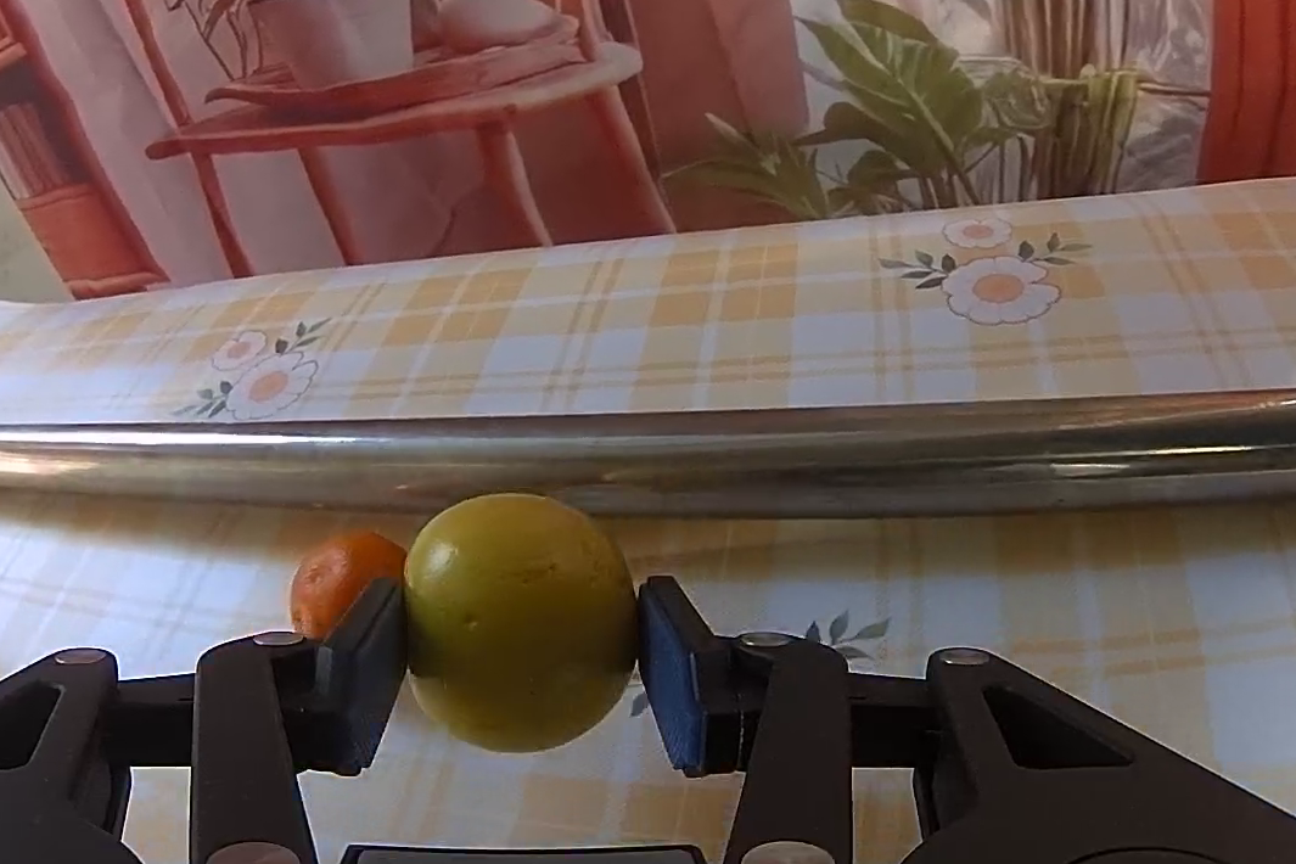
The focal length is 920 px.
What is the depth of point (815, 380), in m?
0.259
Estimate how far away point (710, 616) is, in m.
0.210
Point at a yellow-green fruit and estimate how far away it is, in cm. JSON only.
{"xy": [519, 637], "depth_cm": 12.4}
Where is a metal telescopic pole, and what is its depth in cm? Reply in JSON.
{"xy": [686, 466], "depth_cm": 21.9}
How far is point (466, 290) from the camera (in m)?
0.359
